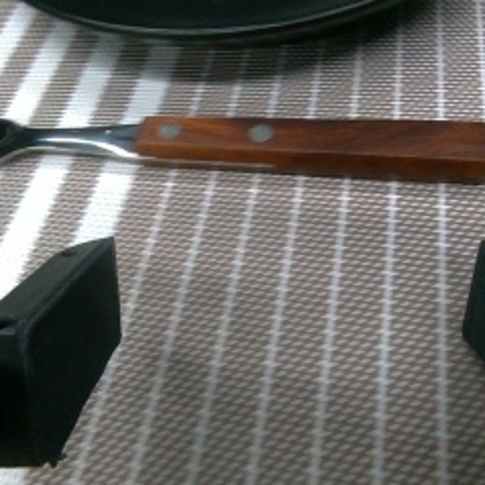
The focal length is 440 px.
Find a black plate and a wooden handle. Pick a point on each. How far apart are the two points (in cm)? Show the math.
Black plate: at (178, 21), depth ≈ 13.5 cm
Wooden handle: at (382, 149), depth ≈ 11.8 cm
Gap across the image ≈ 7.1 cm
Depth gap = 13.5 - 11.8 = 1.7 cm
Distance = √(gap across the image² + depth gap²) = √(7.1² + 1.7²) = 7.3 cm
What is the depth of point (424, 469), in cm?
9.0
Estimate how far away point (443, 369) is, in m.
0.099
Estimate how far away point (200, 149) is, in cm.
12.6
